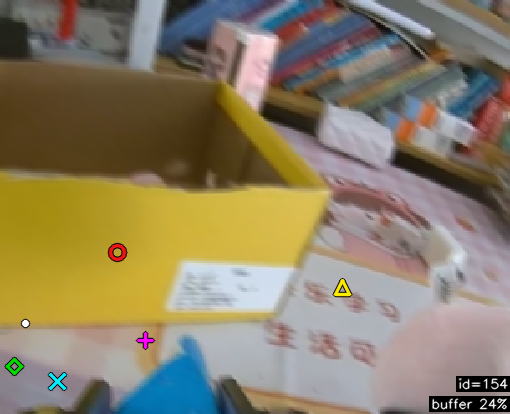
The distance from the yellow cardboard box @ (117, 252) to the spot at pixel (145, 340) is 7.1cm.
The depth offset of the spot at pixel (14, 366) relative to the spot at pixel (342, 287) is -17.2cm.
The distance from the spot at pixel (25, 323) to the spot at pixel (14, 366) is 3.0cm.
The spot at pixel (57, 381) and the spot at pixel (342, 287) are 26.7cm apart.
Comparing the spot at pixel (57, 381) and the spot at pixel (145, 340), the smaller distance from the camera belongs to the spot at pixel (57, 381).
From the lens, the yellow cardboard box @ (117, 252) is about 26.4cm away.
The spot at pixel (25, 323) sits 26.9cm from the camera.
